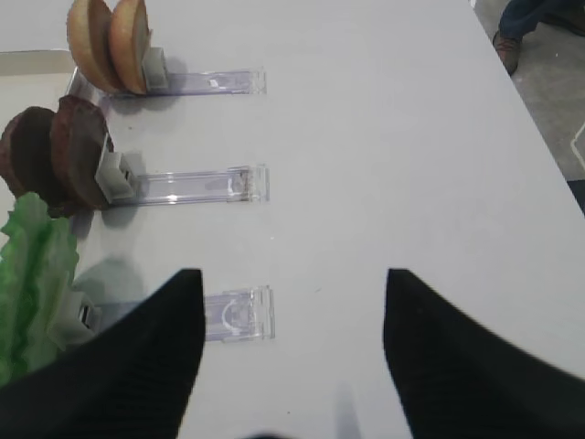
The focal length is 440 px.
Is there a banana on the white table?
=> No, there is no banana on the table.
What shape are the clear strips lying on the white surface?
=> Long rectangles
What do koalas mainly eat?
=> Eucalyptus leaves
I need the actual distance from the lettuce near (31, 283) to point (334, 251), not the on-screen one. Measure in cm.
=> 20.2 cm
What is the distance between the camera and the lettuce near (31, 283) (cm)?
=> 23.4 cm
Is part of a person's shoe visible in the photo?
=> Yes, a brown shoe can be seen near the top right corner.
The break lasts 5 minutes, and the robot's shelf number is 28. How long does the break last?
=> The break lasts 5 minutes.
